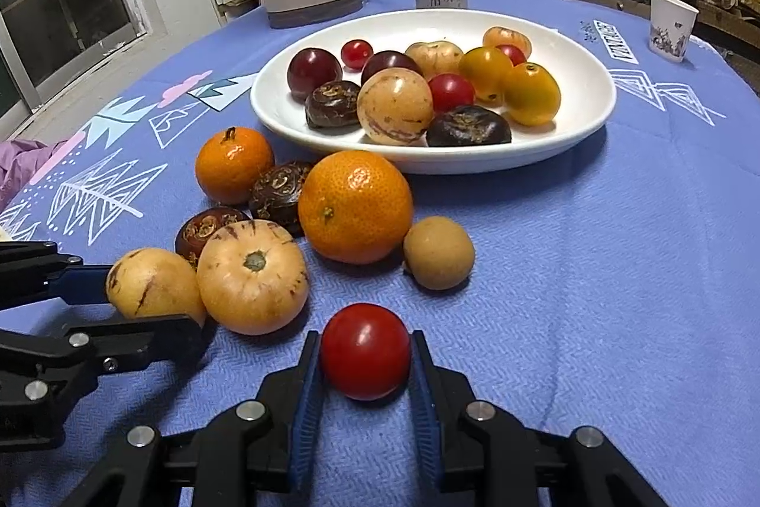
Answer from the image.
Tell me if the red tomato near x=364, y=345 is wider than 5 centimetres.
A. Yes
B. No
B
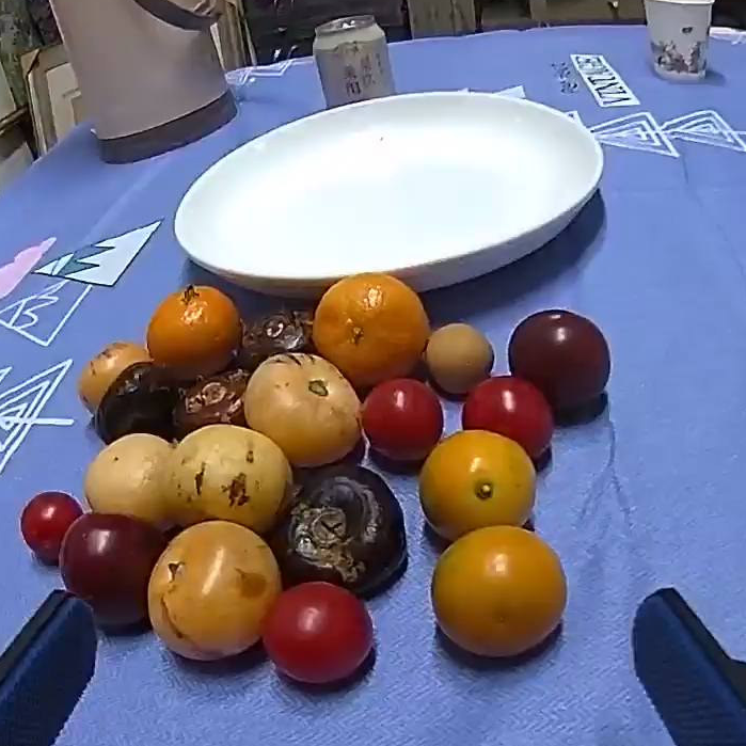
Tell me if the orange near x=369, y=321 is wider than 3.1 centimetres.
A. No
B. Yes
B
